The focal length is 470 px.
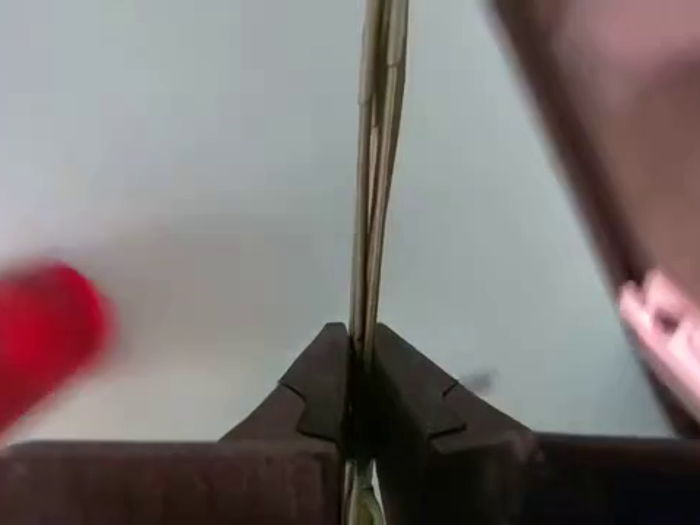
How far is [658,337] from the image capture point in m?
0.231

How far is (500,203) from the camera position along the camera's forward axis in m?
0.218

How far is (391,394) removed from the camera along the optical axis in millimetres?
76

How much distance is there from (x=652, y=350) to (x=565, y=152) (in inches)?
4.01

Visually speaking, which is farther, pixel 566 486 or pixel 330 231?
pixel 330 231

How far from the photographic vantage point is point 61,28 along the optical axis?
19.2 cm

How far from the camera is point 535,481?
39 millimetres

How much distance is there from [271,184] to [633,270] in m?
0.179

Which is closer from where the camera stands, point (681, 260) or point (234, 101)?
point (234, 101)

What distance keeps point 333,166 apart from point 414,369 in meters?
0.144

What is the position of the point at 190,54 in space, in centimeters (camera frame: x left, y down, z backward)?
(6.9, -8.9, -19.8)

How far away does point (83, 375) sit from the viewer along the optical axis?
215 mm

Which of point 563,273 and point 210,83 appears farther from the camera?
point 563,273

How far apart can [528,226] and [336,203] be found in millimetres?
88

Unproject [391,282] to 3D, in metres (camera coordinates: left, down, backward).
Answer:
(-0.019, 0.009, -0.220)

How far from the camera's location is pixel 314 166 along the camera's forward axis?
8.23 inches

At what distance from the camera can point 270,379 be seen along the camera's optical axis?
0.730 ft

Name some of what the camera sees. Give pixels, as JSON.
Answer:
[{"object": "thin green stem", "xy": [375, 161]}]
